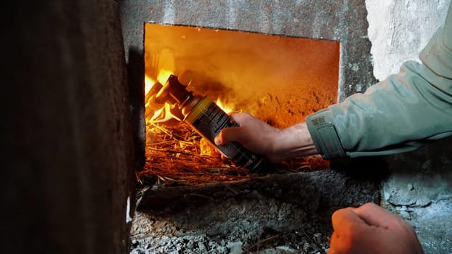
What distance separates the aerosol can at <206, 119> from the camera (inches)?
About 33 inches
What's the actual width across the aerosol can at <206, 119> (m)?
About 0.06 metres
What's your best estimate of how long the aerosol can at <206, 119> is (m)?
About 0.21 metres
